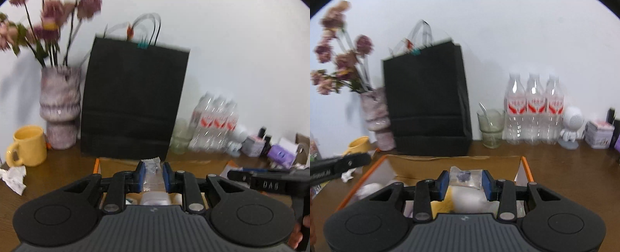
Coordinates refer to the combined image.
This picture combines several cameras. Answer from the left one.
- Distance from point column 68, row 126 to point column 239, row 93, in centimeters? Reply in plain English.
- Point column 68, row 126 lies at a distance from point column 239, row 93 of about 65.5 centimeters.
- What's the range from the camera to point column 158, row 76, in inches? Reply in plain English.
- From where the picture was taken, point column 158, row 76 is about 13.8 inches away.
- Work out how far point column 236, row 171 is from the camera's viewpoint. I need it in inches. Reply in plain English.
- In this image, the depth of point column 236, row 171 is roughly 7.5 inches.
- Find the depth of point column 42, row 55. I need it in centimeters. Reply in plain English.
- Seen from the camera, point column 42, row 55 lies at a depth of 25.2 centimeters.
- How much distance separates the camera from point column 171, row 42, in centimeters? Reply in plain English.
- The range from the camera to point column 171, row 42 is 41.8 centimeters.
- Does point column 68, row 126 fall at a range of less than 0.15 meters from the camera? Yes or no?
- no
